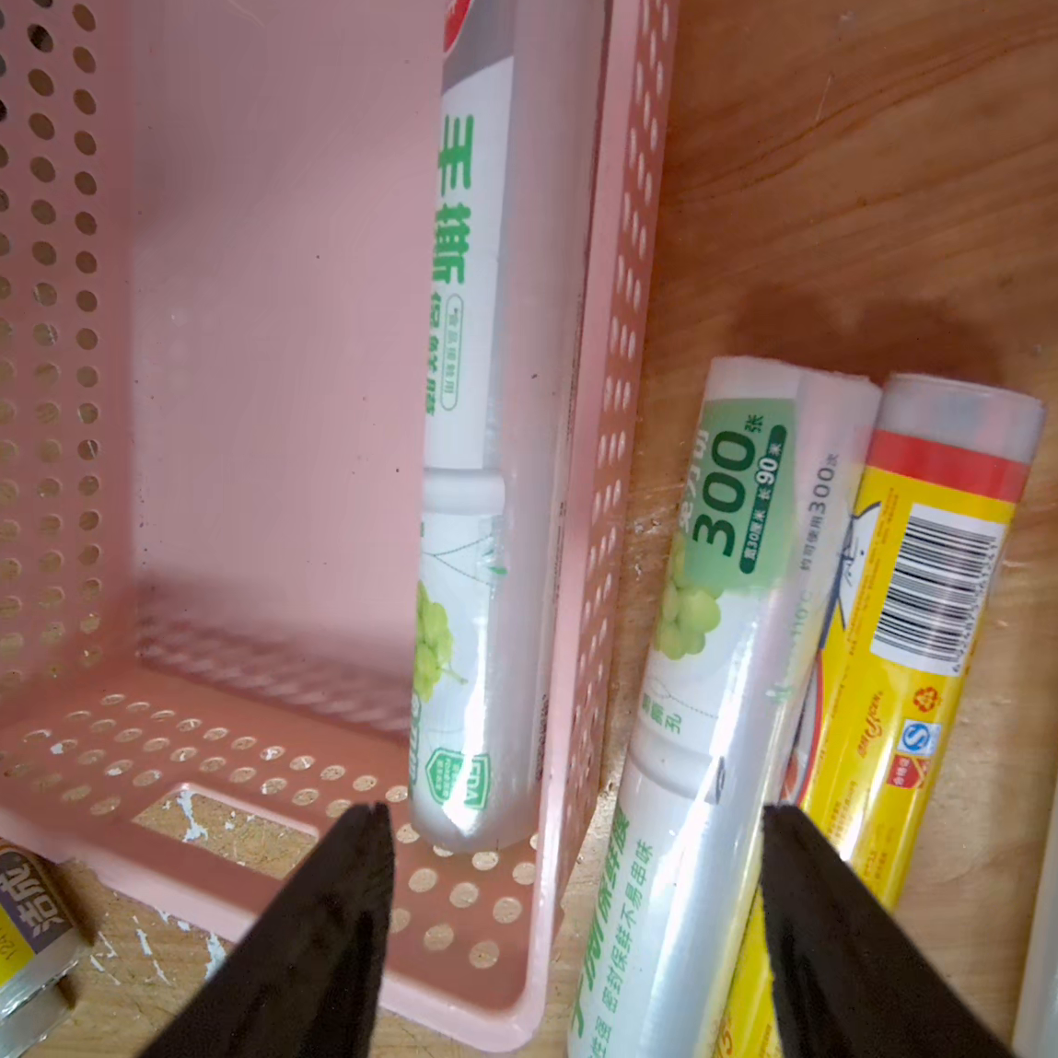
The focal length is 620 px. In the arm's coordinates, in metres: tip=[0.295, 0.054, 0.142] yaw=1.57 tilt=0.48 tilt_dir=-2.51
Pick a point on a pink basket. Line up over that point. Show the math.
Pink basket: pixel (155, 131)
Spot straight below the gripper: (681, 660)
Error right in the picture: about -0.235 m
Error up in the picture: about 0.180 m
Picture right, in the arm's axes = (cos(yaw), sin(yaw)) = (cos(1.57), sin(1.57)) = (0.001, 1.000)
Picture up, in the arm's axes = (-sin(yaw), cos(yaw)) = (-1.000, 0.001)
Move = error right * picture right + error up * picture up = -0.235 * (0.001, 1.000) + 0.180 * (-1.000, 0.001) = (-0.180, -0.235) m
New position = tip + move = (0.295, 0.054) + (-0.180, -0.235) = (0.115, -0.181) m
Length of the move = sqrt((-0.180)^2 + (-0.235)^2) = 0.296 m
Lined up before the move (within 0.02 m)? 0.296 >= 0.02, so no
